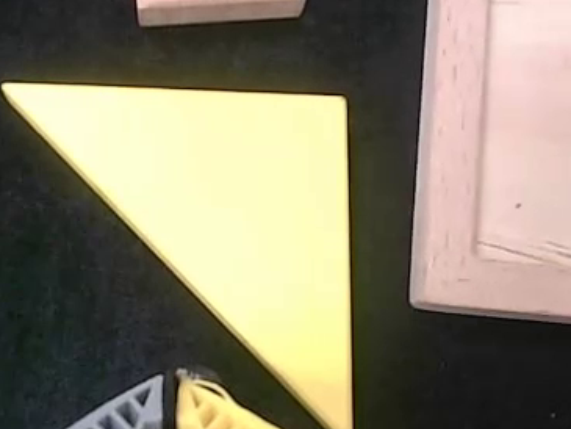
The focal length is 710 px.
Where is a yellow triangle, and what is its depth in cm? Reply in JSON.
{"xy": [240, 205], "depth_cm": 14.2}
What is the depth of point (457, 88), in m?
0.144
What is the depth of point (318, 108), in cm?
14.4
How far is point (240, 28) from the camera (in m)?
0.146
